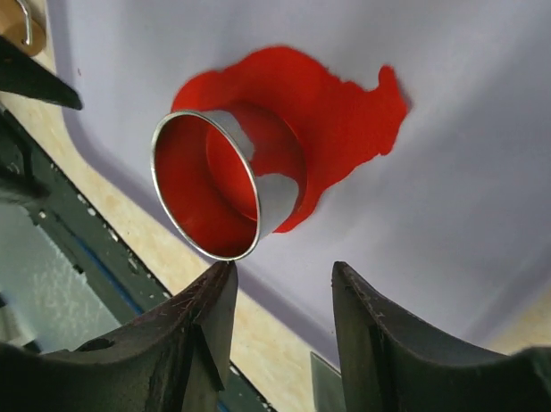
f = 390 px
Operator: How far is the wooden rolling pin at (12, 22) from where the fingertips are, in centimeters?
Robot: ~27.0 centimeters
